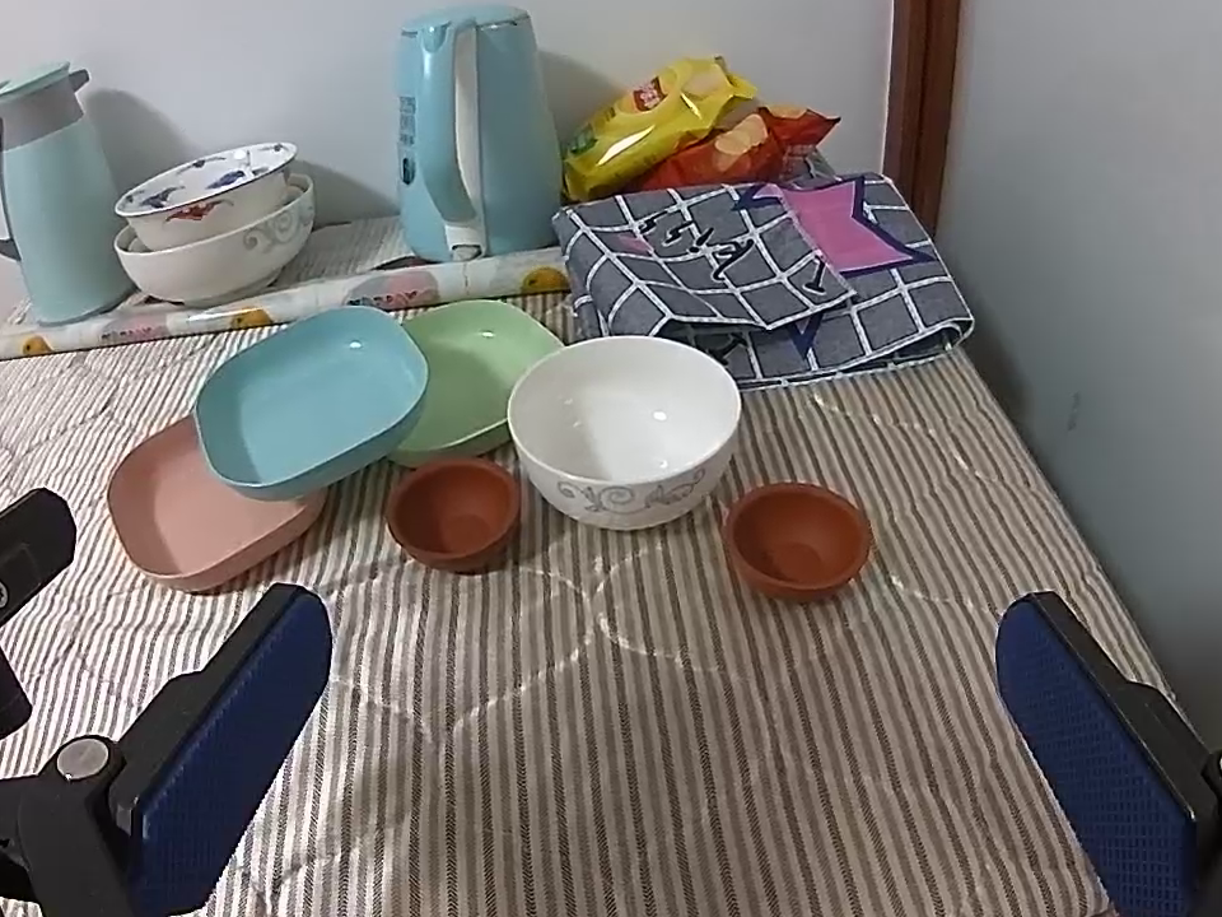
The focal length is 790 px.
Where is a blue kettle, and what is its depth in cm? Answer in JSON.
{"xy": [483, 170], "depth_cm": 58.9}
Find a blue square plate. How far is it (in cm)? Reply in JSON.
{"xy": [327, 394], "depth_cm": 45.1}
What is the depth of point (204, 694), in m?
0.077
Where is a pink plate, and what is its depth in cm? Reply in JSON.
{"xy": [192, 533], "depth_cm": 40.5}
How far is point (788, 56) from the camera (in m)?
0.735
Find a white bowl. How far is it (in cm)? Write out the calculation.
Position in the image: (624, 428)
Opposite edges: (511, 433), (736, 433)
Apparent span = 736 − 511 = 225 px
Actual span ≈ 11.8 cm
Depth = focal length × actual span / apparent span = 790 × 11.8 / 225 = 41.4 cm
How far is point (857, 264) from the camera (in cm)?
55.3
